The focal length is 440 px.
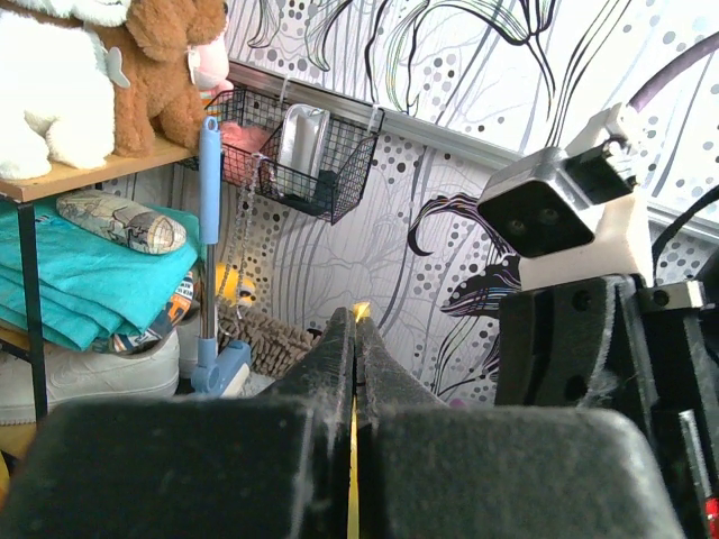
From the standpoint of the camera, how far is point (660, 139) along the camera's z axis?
58.7 centimetres

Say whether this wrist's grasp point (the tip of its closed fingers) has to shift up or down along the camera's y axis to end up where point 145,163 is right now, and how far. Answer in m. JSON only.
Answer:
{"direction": "up", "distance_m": 0.137}

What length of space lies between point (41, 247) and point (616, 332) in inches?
19.98

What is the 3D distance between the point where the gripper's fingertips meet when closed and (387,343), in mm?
734

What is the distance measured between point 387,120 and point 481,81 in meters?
0.15

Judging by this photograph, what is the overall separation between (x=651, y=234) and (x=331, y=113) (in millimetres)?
515

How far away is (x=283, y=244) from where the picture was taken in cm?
86.3

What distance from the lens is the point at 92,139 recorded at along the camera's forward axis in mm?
399

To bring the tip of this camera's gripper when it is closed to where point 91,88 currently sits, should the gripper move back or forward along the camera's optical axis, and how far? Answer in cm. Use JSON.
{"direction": "forward", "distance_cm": 23.6}

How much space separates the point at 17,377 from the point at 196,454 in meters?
0.64

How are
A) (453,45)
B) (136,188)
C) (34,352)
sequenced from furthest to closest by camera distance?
(136,188) > (453,45) > (34,352)

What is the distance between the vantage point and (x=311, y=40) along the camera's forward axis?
0.69 m

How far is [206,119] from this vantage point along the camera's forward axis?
0.51 meters

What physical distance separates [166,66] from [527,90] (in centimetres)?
47.3

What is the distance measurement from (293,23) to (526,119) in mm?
392

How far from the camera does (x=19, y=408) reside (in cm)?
51.5

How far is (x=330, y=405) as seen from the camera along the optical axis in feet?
0.24

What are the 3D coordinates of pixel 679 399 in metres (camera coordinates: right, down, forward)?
(0.111, 0.043, 0.151)

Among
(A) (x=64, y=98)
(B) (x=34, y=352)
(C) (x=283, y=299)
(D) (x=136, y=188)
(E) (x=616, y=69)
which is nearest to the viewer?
(A) (x=64, y=98)

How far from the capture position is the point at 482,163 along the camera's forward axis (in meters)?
0.66

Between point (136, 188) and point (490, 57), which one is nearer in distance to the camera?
point (490, 57)

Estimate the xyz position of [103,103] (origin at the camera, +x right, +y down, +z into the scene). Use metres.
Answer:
(-0.236, -0.160, 0.400)

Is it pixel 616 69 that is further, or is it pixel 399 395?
pixel 616 69

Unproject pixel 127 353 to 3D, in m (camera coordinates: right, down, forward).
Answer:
(-0.303, 0.100, 0.568)

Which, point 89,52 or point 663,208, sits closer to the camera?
point 89,52

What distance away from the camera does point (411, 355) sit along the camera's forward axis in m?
0.86

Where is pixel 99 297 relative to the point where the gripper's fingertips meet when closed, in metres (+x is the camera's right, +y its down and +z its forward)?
(-0.254, 0.005, 0.278)
